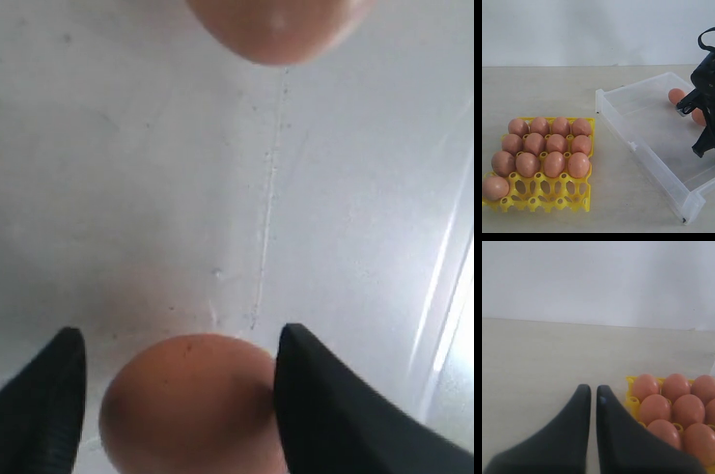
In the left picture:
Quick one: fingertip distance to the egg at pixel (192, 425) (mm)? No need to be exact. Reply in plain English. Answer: The gap is 16 mm.
